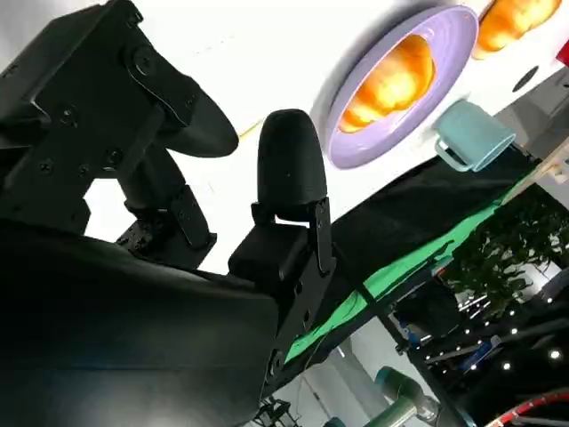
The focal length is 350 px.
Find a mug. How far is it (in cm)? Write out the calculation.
Location: (471, 133)
Edges: (444, 112), (492, 160)
Size in pixels = √((492 − 444)² + (160 − 112)²) = 68 px
Real size ≈ 11.0 cm
Depth = focal length × real size / size in pixels = 350 × 11.0 / 68 = 56.6 cm
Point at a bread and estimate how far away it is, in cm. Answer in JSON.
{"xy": [516, 21], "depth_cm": 36.6}
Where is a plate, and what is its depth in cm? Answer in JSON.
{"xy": [356, 147], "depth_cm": 41.9}
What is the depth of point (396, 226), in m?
0.99
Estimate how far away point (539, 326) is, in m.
4.68
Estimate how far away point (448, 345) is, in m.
5.46
